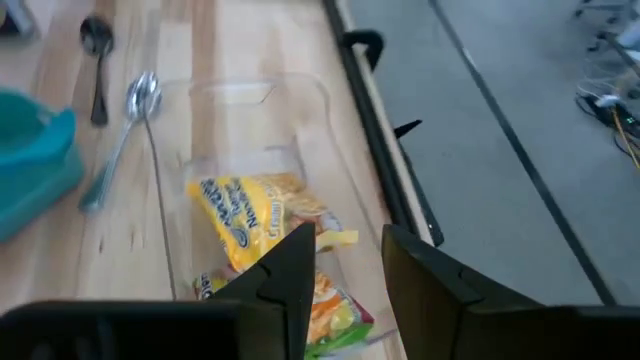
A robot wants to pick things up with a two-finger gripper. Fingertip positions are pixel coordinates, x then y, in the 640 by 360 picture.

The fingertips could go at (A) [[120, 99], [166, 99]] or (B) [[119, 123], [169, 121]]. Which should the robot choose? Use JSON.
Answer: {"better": "A", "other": "slips"}

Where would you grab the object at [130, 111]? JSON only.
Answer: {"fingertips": [[117, 102], [170, 99]]}

